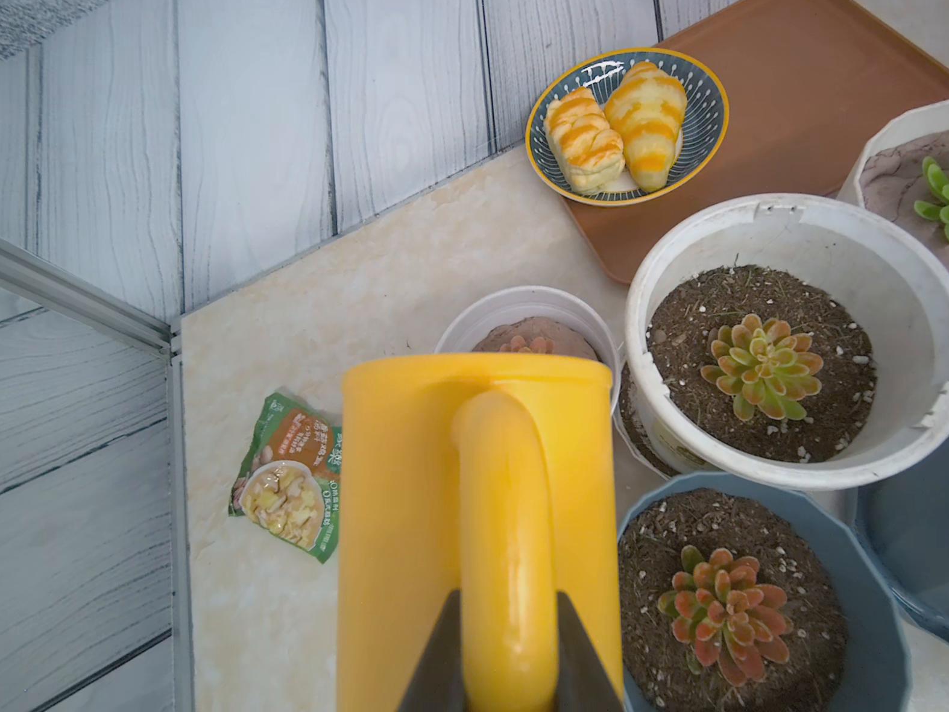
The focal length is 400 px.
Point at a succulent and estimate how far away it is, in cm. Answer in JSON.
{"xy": [765, 371], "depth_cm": 23.4}
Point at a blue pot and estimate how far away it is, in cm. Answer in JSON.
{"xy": [877, 677], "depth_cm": 18.8}
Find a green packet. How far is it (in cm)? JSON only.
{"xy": [286, 489], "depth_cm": 39.0}
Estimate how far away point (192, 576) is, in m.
0.40
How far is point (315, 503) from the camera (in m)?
0.38
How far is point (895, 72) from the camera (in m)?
0.42
